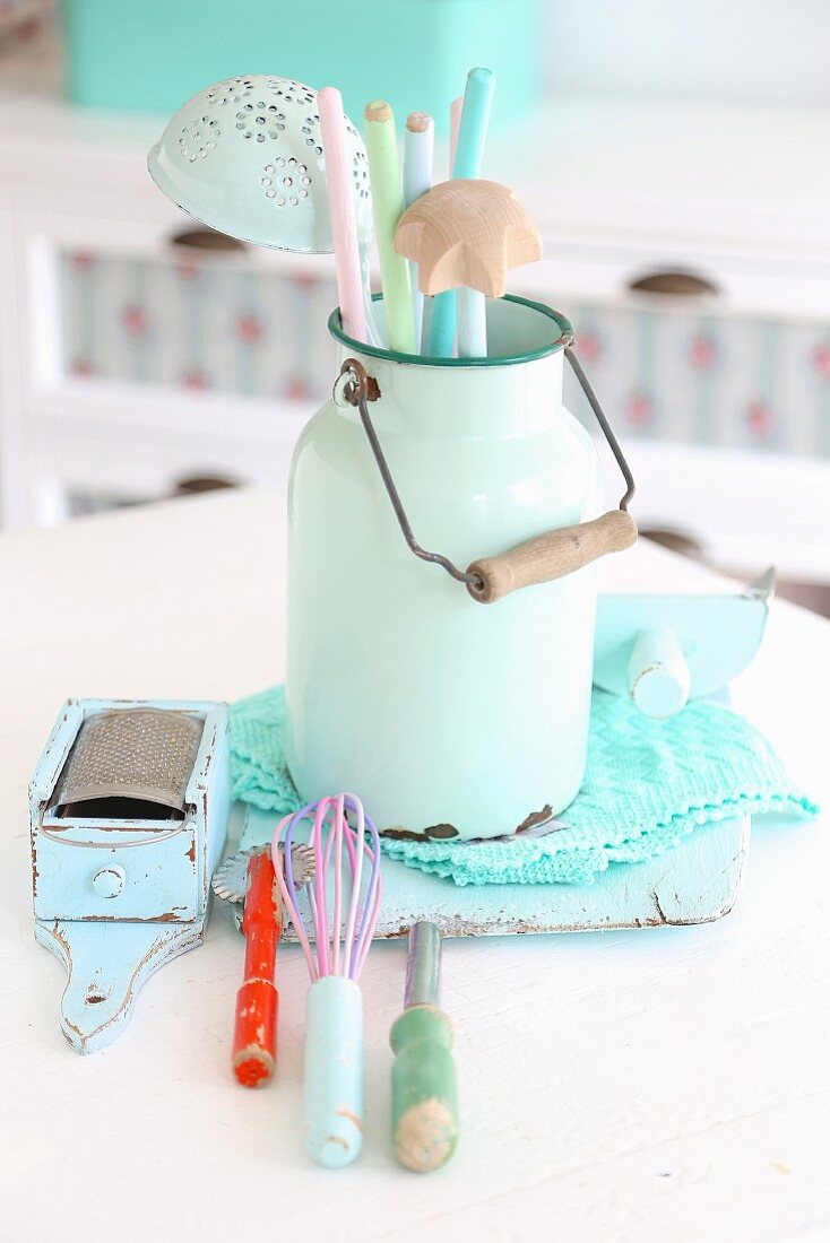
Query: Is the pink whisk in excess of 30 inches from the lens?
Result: Yes
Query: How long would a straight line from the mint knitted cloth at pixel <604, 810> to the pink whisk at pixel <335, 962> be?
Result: The mint knitted cloth at pixel <604, 810> and the pink whisk at pixel <335, 962> sit about 8.0 inches from each other.
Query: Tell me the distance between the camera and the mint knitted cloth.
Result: The mint knitted cloth appears at a camera distance of 44.5 inches.
